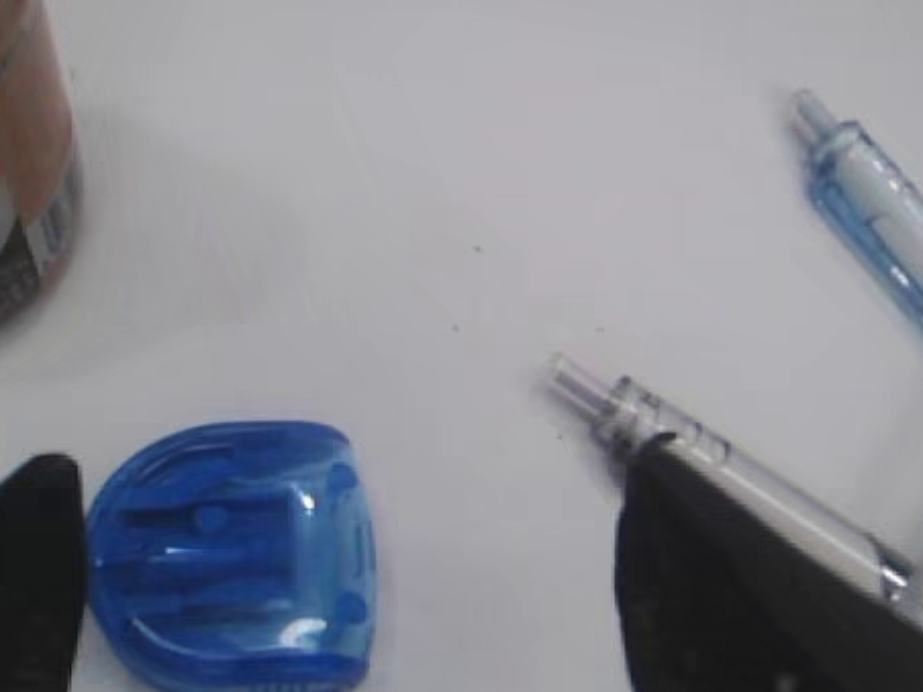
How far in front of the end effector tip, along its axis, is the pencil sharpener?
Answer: 0.013 metres
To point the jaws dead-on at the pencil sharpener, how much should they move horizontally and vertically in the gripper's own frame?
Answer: left 0.016 metres, down 0.015 metres
